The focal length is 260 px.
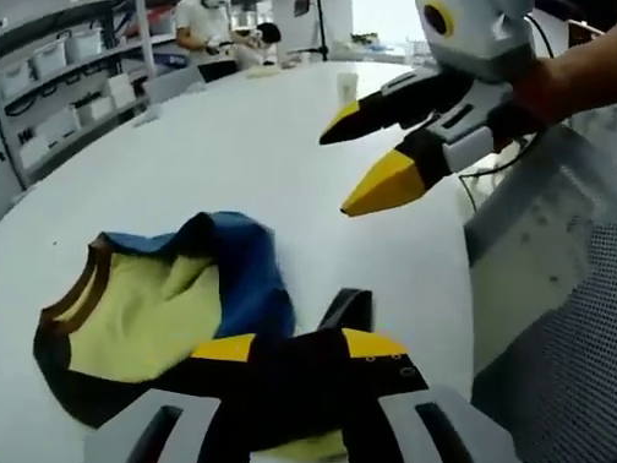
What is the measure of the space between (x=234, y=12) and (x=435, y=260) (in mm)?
4244

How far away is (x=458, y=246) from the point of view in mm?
253

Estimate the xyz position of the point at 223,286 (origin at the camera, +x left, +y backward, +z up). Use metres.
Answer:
(0.060, -0.175, -0.039)

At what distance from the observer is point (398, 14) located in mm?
3357

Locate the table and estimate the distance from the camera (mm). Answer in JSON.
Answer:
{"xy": [273, 154], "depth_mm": 436}

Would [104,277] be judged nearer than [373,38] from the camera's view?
Yes

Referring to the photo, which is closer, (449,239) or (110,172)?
(449,239)

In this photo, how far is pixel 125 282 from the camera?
231 millimetres

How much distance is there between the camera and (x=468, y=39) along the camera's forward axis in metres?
0.099

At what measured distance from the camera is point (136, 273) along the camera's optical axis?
24.2 centimetres

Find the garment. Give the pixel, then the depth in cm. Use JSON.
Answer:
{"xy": [169, 320], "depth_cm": 16.6}

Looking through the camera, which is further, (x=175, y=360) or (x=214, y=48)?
(x=214, y=48)

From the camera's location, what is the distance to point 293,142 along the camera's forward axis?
0.472 meters

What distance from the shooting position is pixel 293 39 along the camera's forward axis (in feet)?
13.627

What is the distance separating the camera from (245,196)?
0.347 m

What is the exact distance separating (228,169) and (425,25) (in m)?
0.360

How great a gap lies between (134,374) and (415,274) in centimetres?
25.1

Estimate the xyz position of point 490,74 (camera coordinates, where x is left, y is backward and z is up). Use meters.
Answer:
(-0.110, -0.105, 0.091)

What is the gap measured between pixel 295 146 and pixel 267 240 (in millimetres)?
303
